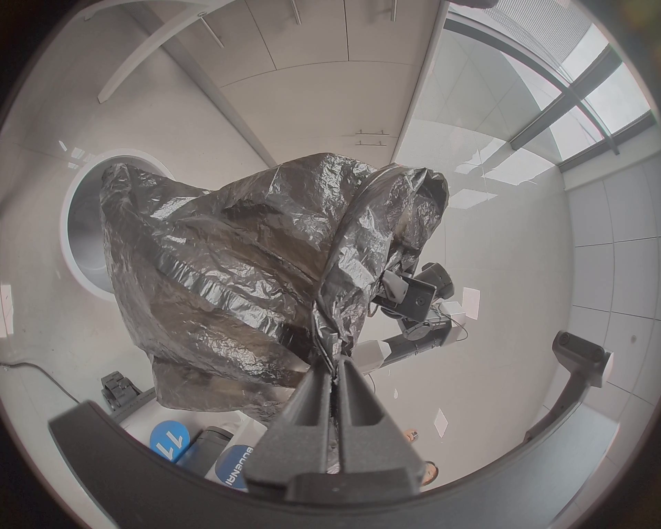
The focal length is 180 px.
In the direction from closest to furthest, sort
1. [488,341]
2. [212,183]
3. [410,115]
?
[410,115] < [212,183] < [488,341]

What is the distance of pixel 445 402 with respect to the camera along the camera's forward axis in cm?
100.6

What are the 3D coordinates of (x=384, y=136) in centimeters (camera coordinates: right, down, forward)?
(24.5, -58.5, 68.8)

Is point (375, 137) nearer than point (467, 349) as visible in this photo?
Yes

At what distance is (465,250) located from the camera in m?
1.02

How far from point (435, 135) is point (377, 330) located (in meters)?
1.49

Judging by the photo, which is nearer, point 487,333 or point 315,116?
point 315,116

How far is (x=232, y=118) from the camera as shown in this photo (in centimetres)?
60.5

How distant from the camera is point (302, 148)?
0.81 meters

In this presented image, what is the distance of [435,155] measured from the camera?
105.7 cm

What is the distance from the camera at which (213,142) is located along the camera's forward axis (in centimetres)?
56.3

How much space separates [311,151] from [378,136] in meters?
0.35

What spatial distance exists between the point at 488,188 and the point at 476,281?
2.319 ft

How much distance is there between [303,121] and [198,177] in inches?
18.73

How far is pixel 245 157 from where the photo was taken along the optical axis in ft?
2.67

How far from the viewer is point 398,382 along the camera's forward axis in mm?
1061

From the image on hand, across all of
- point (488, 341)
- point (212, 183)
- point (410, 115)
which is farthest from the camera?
point (488, 341)

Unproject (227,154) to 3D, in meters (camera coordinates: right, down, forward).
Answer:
(-0.472, -0.507, 0.669)

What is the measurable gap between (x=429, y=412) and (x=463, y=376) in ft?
1.25

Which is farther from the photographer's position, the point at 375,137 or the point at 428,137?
the point at 428,137

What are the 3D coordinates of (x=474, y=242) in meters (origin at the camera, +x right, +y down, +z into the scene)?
(0.988, -0.150, 1.014)

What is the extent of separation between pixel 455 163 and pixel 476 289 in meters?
0.91

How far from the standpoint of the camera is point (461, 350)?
1.01m
